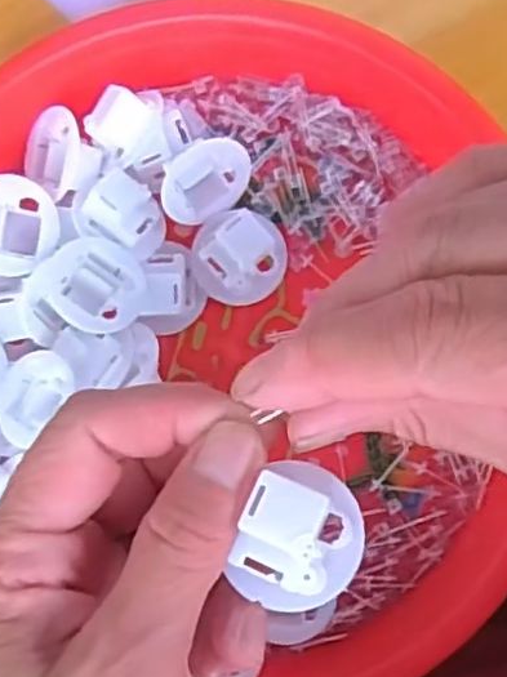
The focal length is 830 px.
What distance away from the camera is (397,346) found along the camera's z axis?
145 millimetres

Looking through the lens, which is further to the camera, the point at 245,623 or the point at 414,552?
the point at 414,552

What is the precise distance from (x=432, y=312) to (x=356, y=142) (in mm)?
166

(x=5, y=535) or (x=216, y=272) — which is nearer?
(x=5, y=535)

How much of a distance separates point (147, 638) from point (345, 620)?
0.137 m

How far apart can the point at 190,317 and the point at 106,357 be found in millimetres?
35

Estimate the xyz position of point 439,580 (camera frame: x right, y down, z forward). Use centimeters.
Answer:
(6.4, 8.3, 27.8)

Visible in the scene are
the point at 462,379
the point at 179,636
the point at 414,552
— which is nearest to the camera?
the point at 462,379

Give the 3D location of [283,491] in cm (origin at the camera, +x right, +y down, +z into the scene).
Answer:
(0.6, 3.3, 17.4)

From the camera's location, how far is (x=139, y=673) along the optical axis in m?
0.161

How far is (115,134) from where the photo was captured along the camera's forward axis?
29.1 cm

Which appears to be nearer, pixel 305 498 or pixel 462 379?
pixel 462 379

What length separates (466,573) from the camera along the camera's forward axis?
27.3cm

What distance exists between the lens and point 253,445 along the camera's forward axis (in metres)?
0.180

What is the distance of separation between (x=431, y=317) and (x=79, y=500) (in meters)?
0.091

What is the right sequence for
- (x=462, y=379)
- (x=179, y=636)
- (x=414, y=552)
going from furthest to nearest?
(x=414, y=552)
(x=179, y=636)
(x=462, y=379)

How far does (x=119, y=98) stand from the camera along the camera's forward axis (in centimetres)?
28.8

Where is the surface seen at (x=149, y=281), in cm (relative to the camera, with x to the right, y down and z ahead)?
(-3.6, -1.9, 28.7)

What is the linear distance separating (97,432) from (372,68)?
0.552 ft

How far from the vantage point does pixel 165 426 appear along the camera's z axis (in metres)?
0.184

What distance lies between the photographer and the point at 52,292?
27.9 centimetres

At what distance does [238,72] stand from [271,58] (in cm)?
1.4

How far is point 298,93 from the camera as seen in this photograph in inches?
11.79
